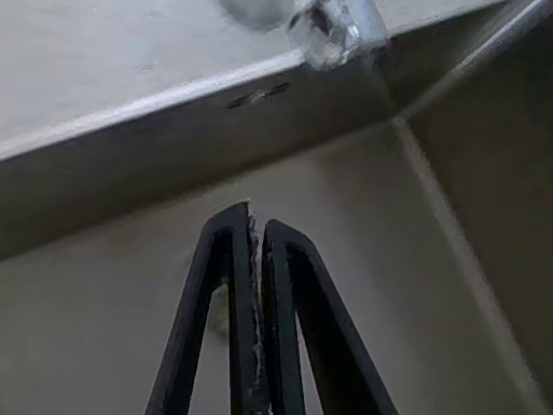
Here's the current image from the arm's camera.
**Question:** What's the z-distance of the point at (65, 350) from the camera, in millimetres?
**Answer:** 548 millimetres

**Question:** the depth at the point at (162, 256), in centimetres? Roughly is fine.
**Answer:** 61 centimetres

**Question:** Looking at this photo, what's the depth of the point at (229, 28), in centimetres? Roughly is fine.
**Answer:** 44 centimetres

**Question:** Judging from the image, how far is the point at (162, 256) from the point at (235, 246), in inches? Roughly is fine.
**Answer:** 20 inches

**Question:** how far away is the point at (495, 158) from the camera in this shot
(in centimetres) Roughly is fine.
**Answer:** 68 centimetres

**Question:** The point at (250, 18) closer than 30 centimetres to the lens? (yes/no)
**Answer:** No

